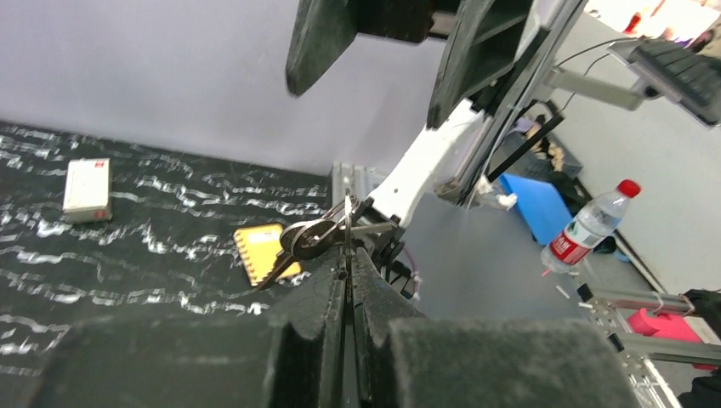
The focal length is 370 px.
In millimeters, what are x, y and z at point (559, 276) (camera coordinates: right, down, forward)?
(428, 143, 757)

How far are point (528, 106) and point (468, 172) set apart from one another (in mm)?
180

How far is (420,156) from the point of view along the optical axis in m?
0.507

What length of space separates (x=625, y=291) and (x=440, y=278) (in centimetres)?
40.0

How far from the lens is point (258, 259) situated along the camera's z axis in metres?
0.580

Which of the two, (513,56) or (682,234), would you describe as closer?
(513,56)

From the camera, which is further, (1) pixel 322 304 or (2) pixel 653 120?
(2) pixel 653 120

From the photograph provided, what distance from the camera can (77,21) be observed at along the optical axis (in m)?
0.588

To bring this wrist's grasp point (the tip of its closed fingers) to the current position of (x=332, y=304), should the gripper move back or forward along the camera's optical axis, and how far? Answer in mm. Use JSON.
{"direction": "back", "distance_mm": 61}

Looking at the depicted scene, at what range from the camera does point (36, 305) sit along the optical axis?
17.97 inches

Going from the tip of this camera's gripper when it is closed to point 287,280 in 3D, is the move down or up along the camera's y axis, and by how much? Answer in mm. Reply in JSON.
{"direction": "down", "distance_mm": 98}

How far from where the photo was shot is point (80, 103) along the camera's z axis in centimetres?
68.5

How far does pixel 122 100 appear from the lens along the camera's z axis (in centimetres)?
68.5

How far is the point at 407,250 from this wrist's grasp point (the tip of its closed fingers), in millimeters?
557

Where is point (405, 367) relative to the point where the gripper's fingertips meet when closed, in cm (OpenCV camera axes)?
(0.7, -0.2, -11.4)

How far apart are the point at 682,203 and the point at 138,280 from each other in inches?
102.68

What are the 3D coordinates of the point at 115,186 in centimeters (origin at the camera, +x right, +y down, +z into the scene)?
(-40.9, -3.6, 62.4)

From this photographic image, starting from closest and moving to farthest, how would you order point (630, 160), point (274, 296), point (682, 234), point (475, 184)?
point (274, 296) < point (475, 184) < point (682, 234) < point (630, 160)

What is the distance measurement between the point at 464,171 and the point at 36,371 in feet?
2.588

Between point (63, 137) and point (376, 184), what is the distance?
2.008 feet

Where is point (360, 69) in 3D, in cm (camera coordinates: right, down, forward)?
(1.3, -25.2, 67.0)

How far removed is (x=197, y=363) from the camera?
31mm

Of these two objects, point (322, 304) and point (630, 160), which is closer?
point (322, 304)

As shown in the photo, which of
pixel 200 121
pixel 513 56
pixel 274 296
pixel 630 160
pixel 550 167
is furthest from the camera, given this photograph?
pixel 550 167

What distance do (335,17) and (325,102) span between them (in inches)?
22.03

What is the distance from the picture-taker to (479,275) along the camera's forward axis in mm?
698

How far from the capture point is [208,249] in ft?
1.913
